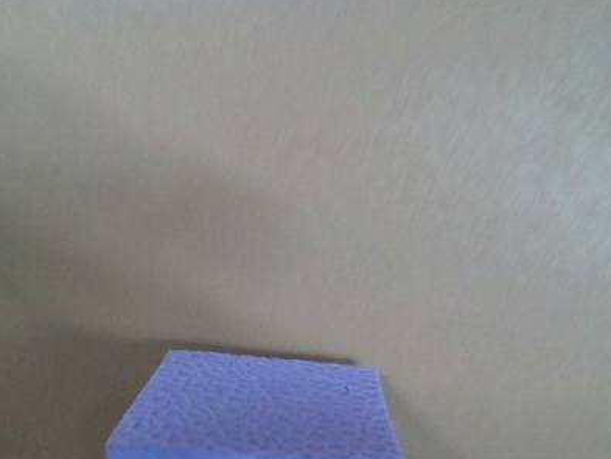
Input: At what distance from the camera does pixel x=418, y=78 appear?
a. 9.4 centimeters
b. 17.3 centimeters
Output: b. 17.3 centimeters
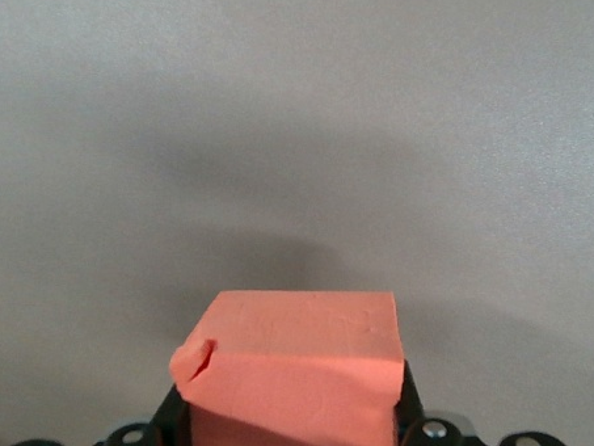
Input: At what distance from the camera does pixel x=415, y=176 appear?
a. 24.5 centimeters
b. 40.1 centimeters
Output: a. 24.5 centimeters
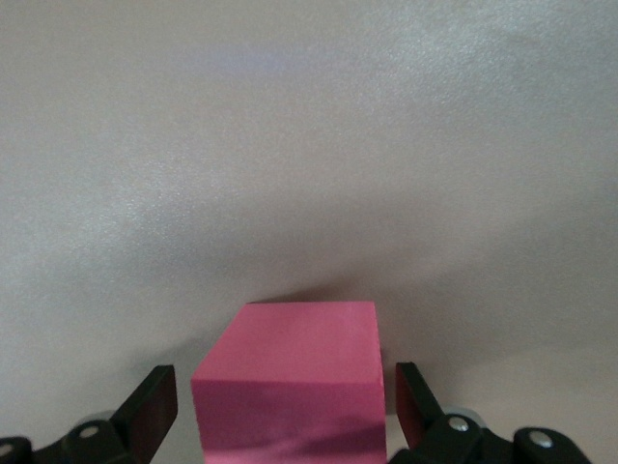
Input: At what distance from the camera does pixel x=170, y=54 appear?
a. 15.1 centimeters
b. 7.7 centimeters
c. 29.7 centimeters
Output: a. 15.1 centimeters
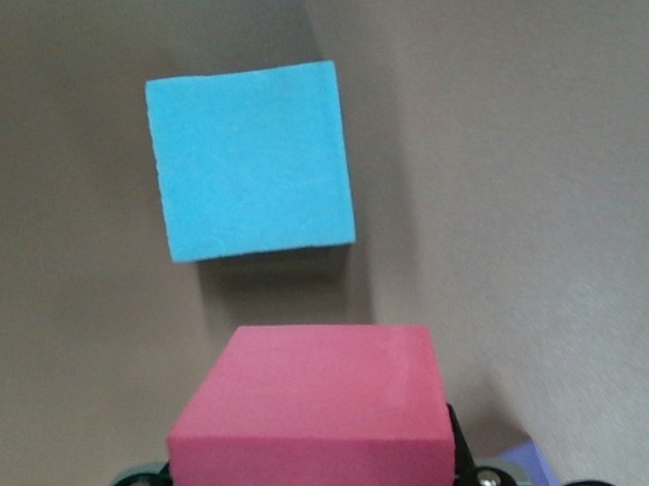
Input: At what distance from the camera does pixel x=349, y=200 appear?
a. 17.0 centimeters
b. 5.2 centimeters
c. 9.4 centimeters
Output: a. 17.0 centimeters
